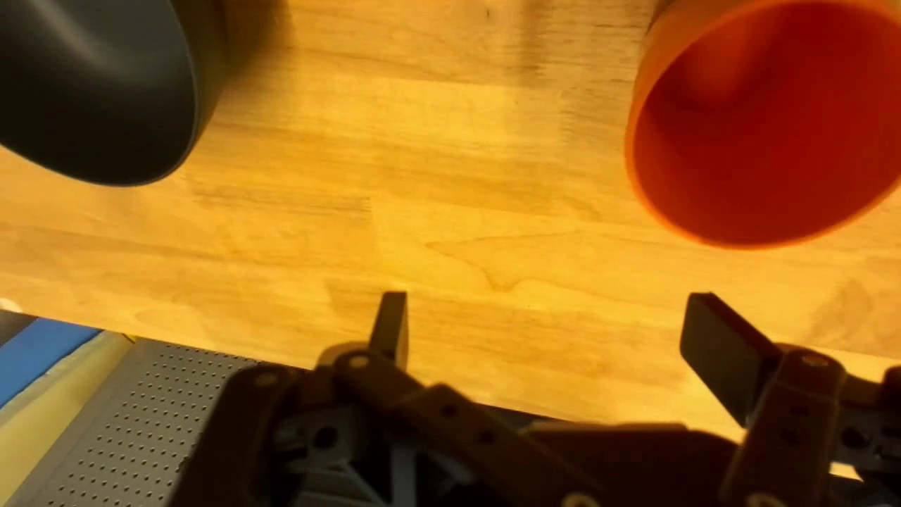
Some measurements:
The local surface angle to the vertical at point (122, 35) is 87 deg.
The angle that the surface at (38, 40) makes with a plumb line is 41 deg.
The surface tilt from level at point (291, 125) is 0 deg.
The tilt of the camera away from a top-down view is 46 deg.
